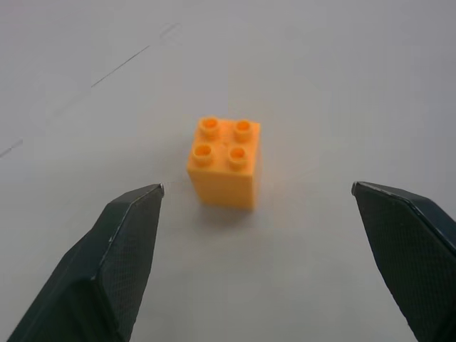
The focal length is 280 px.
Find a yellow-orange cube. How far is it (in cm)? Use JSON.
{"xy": [224, 162], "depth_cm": 12.1}
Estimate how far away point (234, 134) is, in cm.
12.6
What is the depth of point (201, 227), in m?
0.139
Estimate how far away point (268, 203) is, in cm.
14.4
